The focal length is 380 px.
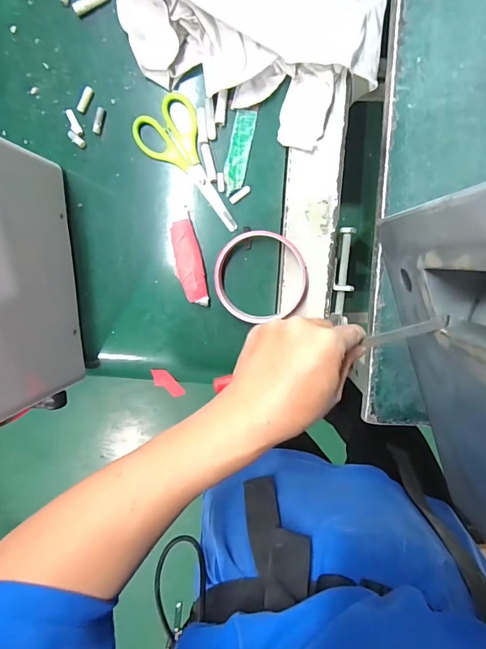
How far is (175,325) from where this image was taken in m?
0.376

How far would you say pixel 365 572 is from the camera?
0.980 feet

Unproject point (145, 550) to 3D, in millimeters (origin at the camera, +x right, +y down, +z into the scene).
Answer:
(-56, 129, 215)

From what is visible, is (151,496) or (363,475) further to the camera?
(363,475)

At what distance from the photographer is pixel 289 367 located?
8.68 inches

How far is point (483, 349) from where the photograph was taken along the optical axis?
0.237m

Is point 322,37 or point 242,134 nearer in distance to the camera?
point 322,37

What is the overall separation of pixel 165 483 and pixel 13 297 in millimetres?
185

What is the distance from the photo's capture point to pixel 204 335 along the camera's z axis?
0.373 metres

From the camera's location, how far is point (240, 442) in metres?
0.212

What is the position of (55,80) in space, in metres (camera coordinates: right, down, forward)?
(-0.175, -0.228, 0.351)

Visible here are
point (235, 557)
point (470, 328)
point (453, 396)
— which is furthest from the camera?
point (235, 557)

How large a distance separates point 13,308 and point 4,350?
0.033 meters

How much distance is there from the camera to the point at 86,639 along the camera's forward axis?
202 mm

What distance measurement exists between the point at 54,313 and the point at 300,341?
22.9 cm

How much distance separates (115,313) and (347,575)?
307 mm

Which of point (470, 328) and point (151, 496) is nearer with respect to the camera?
point (151, 496)

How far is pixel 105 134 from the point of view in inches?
13.95

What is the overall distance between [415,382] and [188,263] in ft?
0.834

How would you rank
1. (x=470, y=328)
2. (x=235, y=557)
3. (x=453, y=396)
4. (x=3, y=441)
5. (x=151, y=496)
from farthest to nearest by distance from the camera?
(x=3, y=441) → (x=235, y=557) → (x=453, y=396) → (x=470, y=328) → (x=151, y=496)

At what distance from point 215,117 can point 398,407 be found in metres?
0.333

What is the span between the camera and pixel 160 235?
36.3 centimetres

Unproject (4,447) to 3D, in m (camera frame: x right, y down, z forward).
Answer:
(-0.875, 0.452, 1.382)
